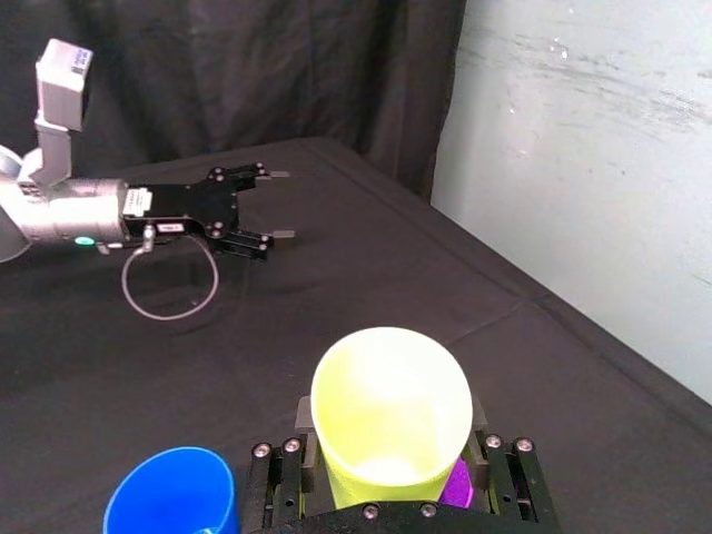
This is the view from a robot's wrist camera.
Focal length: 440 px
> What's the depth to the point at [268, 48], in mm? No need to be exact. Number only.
737
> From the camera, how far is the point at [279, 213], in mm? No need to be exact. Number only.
635
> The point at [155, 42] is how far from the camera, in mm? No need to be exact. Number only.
683
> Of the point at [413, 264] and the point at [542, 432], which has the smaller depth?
point at [542, 432]
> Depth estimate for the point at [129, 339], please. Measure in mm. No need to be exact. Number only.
430
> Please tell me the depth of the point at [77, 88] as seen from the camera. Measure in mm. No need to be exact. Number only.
273
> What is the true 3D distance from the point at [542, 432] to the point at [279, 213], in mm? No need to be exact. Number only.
443
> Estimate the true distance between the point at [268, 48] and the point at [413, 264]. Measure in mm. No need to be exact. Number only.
476
